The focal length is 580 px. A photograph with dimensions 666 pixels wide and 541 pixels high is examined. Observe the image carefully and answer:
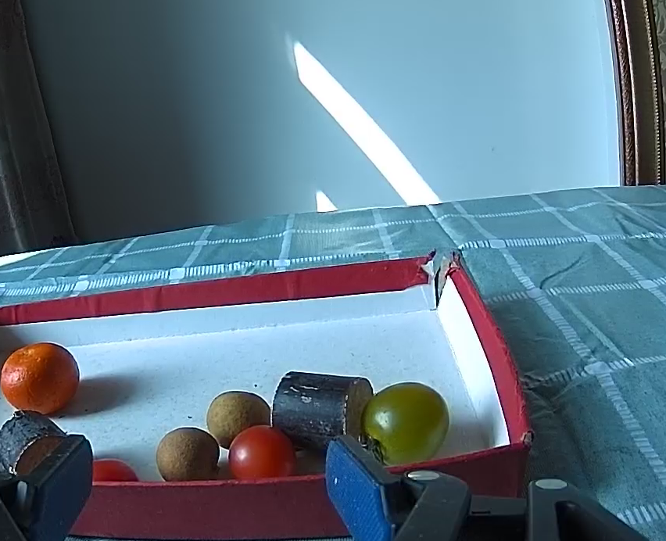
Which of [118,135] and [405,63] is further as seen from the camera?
[118,135]

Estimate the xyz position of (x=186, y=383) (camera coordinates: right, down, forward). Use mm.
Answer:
(-79, 62, 308)

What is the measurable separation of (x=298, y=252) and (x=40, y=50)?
106.0 centimetres

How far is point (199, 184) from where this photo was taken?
4.041 ft

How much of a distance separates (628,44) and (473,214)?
530 mm

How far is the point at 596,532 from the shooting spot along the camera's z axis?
7.4 centimetres

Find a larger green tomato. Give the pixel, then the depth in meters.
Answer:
[405, 421], 0.218 meters

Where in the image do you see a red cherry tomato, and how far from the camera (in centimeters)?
(262, 453), 21.7 centimeters

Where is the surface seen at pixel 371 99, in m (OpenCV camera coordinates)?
(0.081, -0.321, 1.079)

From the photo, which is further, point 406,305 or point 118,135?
point 118,135

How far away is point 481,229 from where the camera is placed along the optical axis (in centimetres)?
53.3

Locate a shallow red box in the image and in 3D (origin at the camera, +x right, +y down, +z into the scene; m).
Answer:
(295, 510), at (-0.010, 0.080, 0.186)

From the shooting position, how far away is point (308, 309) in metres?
0.36

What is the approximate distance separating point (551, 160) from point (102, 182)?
0.97 m

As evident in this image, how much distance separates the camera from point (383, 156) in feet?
3.66

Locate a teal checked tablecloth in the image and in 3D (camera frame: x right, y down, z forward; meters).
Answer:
(647, 412), at (0.152, 0.062, 0.242)

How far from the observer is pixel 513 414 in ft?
0.69

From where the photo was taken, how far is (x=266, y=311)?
14.30 inches

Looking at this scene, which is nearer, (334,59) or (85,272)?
(85,272)

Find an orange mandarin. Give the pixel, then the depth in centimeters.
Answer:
(39, 378), 27.4 centimeters

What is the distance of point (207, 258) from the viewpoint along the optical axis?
1.733ft

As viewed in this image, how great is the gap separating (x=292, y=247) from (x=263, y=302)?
17.4 centimetres
